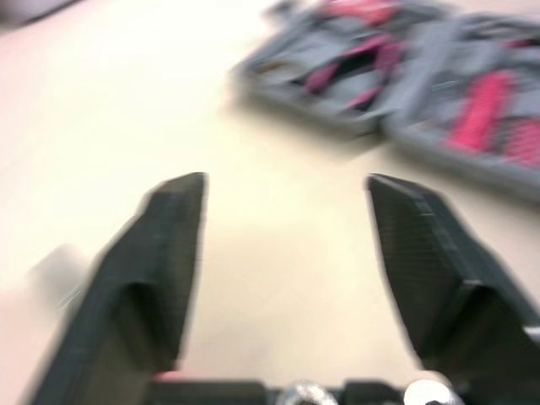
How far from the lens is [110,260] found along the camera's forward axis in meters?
0.06

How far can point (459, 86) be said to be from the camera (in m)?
0.26

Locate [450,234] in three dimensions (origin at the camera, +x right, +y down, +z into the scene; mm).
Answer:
(35, 6, 64)

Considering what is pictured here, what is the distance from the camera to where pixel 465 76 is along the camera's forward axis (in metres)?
0.26

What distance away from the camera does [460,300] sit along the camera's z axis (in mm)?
61

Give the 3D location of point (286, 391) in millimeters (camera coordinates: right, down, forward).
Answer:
(3, 33, 57)

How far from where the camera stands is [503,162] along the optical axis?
194 mm

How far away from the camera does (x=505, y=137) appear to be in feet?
0.72

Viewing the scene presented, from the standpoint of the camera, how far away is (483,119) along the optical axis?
23.1cm

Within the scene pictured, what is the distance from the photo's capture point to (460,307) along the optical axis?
6.1 centimetres

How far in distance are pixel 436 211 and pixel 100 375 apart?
7.2 centimetres

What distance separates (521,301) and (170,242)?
66 millimetres

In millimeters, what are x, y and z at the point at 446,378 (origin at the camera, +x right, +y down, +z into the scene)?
(36, 37, 67)

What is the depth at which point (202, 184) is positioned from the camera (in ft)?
0.32

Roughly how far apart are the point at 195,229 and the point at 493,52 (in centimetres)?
30.2
